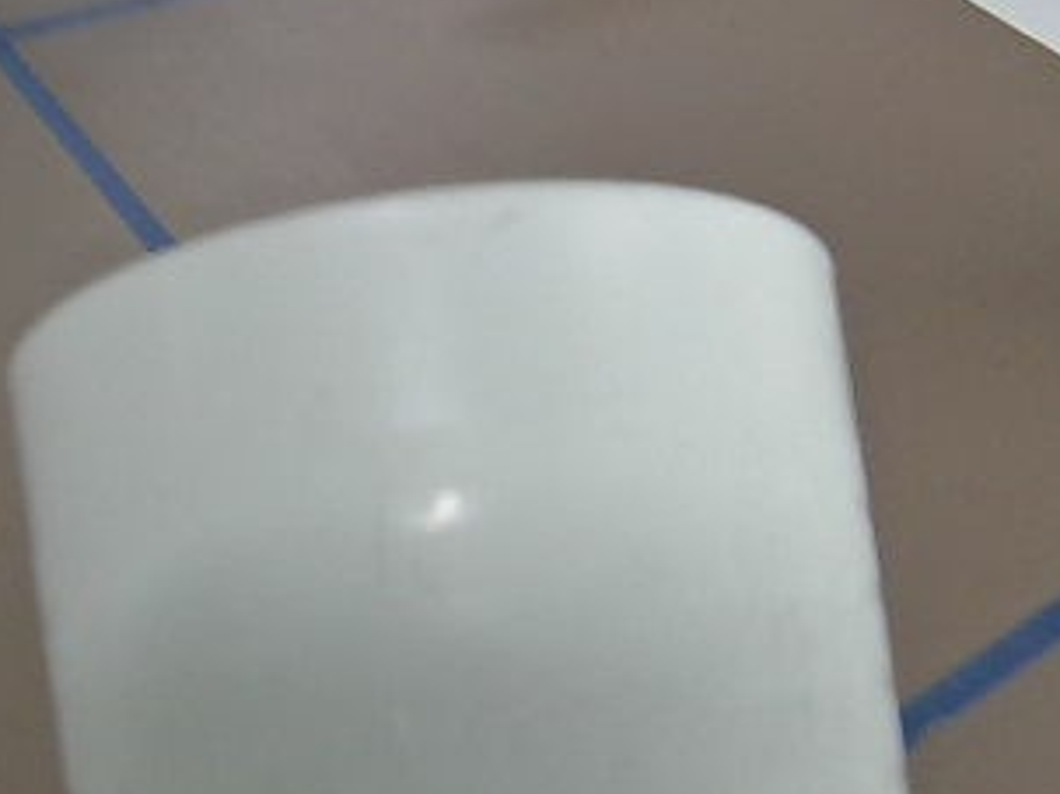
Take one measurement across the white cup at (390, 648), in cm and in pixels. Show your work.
True span ≈ 7.0 cm
Endpoints: (59, 691), (878, 586)
Apparent span = √((878 - 59)² + (691 - 586)²) = 826 px
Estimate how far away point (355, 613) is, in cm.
11.4
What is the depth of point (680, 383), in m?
0.120
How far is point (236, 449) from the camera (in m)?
0.120
